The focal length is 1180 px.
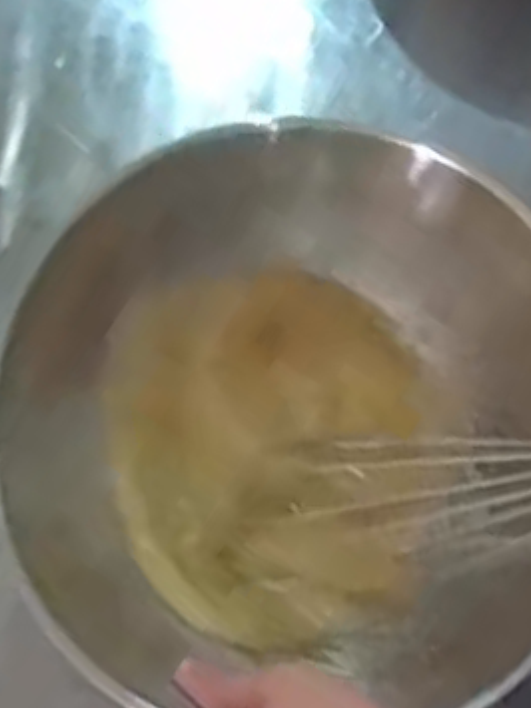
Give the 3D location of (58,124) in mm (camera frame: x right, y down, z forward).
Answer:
(-102, -114, 579)

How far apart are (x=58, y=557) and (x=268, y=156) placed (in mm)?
178

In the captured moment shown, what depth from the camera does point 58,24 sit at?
59.3 cm

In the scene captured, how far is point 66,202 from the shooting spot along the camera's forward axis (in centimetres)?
57.1

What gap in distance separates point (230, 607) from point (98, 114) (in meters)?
0.251

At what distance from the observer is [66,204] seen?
571 millimetres

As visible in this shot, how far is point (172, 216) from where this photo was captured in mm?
478

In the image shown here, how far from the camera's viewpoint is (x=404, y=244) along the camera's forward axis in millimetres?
512

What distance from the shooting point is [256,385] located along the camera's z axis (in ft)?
1.764

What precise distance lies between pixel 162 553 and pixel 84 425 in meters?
0.075

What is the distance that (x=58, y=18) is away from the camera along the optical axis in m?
0.594

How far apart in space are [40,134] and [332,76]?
0.499ft

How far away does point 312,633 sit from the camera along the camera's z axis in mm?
494

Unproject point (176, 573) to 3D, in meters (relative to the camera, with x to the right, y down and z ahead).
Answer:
(-0.038, 0.093, 0.507)

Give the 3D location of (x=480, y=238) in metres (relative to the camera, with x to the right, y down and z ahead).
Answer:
(0.090, -0.049, 0.489)

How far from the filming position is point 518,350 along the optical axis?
51.6 centimetres
